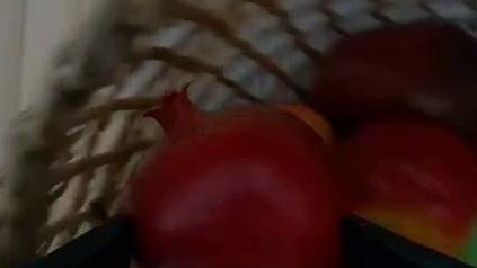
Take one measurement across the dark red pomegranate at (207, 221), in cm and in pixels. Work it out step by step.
True size ≈ 5.9 cm
Opposite edges: (133, 221), (339, 221)
Apparent size = 339 − 133 = 206 px
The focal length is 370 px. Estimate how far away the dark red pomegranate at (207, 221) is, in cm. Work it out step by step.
Distance from the camera = focal length × true size ÷ apparent size = 370 × 5.9 ÷ 206 = 10.6 cm
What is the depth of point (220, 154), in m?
0.102
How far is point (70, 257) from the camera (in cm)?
7.8
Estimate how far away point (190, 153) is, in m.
0.104
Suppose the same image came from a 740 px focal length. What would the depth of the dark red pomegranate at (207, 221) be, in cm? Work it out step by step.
Distance from the camera = focal length × true size ÷ apparent size = 740 × 5.9 ÷ 206 = 21.2 cm
